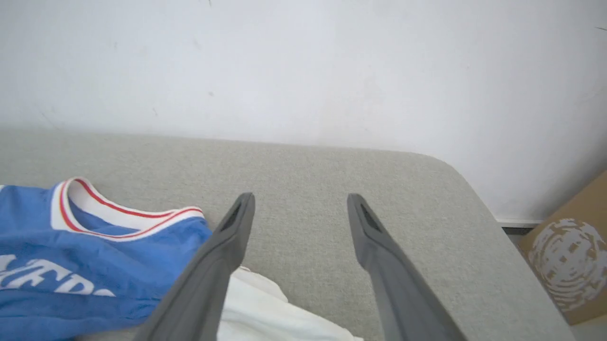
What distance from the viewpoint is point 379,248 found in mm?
78

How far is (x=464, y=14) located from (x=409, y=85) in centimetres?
12.9

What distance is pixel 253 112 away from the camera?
0.479m

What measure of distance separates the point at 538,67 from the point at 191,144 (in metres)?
0.633

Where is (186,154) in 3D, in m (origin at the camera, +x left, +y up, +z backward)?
(0.183, 0.025, -0.370)

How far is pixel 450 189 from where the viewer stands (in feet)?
1.203

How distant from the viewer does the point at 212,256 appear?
2.92 inches

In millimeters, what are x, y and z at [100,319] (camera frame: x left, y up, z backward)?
(154, -115, -172)

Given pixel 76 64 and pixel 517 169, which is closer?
pixel 76 64

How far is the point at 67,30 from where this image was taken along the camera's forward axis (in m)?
0.376

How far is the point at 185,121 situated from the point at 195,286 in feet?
1.652

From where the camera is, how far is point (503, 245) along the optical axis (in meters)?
0.290

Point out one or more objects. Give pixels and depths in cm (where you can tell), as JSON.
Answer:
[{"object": "cardboard box", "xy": [565, 265]}, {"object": "garment", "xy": [94, 251], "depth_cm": 18.6}]

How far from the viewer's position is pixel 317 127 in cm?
50.2

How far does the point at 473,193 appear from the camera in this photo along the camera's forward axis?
0.368 meters

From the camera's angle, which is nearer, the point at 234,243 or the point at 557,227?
the point at 234,243

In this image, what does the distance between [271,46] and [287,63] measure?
0.125 feet

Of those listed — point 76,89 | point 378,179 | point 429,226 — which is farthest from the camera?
point 76,89
